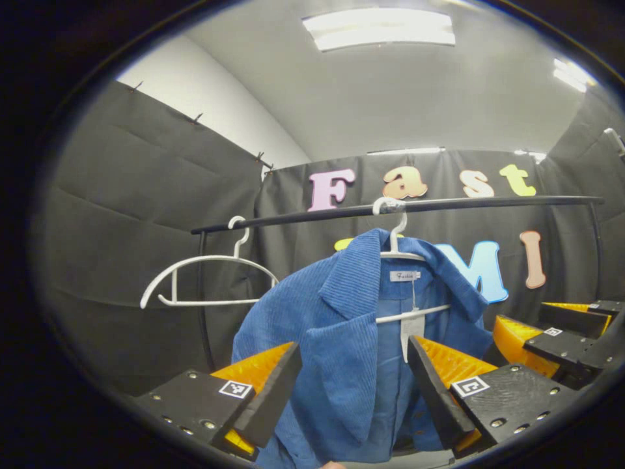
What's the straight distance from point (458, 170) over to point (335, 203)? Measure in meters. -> Around 0.703m, point to point.
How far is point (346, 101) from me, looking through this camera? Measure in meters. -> I'd say 1.799m.
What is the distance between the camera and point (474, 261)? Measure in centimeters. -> It's 61.1cm away.
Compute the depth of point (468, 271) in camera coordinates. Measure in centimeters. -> Around 60.8cm.
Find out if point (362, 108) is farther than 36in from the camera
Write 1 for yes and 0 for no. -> 1
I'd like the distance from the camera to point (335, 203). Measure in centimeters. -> Estimated at 109.8cm.
